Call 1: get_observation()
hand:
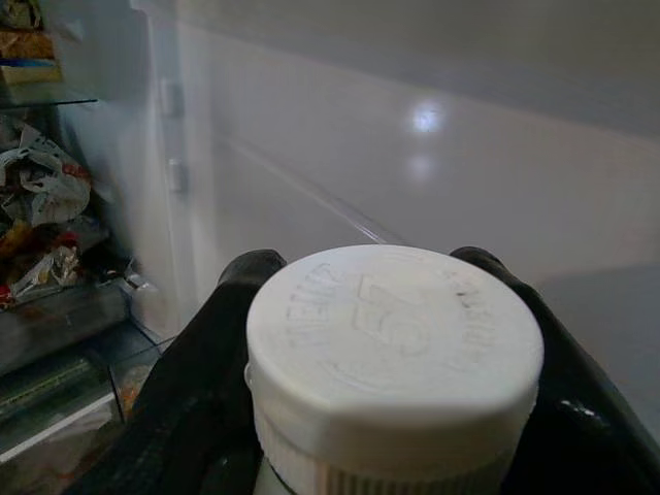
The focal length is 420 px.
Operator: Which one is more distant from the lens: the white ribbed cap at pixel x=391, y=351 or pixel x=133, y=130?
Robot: pixel x=133, y=130
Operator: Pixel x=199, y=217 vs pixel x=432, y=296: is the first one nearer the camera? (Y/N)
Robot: N.
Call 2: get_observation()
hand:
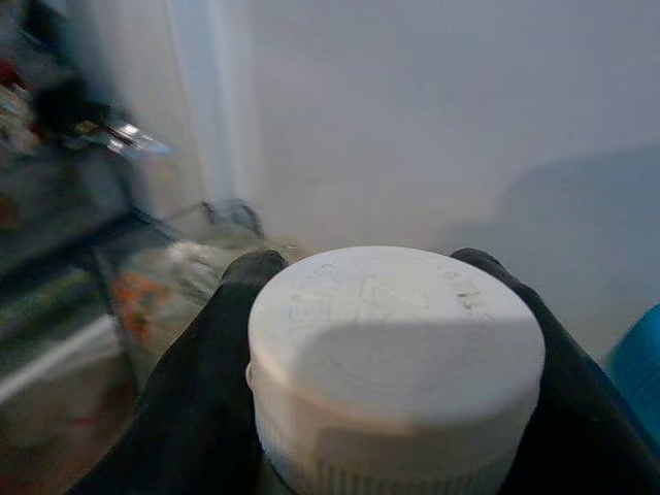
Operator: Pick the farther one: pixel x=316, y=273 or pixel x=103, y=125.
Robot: pixel x=103, y=125
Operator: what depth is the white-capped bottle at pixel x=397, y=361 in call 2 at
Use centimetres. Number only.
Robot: 5.5
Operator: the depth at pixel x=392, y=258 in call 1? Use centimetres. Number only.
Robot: 6.8
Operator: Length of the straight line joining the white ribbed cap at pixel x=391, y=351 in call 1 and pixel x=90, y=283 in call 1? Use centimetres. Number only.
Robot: 67.4
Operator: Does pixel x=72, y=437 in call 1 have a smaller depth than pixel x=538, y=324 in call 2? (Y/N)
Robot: N.
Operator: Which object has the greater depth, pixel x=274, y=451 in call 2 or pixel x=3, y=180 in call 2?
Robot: pixel x=3, y=180 in call 2
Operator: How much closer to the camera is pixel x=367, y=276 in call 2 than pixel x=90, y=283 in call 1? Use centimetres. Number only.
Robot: 55.2
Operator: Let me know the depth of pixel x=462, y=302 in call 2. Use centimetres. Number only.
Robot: 6.3
